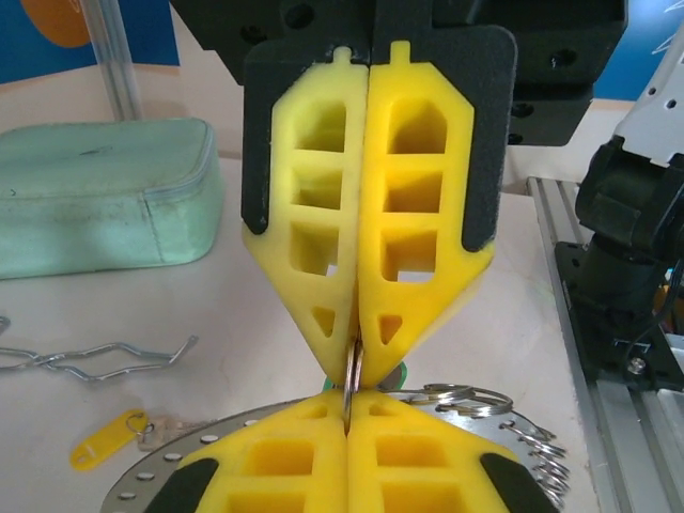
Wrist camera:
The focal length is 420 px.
Side offset from my fingertips to the mint-green pouch in cm? Positive means right. -23.3
What movement along the gripper's own three axes takes its tips to the yellow-tagged key in cm? Positive means right and up and forward. (-14.9, -15.3, 12.9)
Question for the scene: gripper goes 10 centimetres ahead in its facing direction — is the mint-green pouch still beyond it? yes
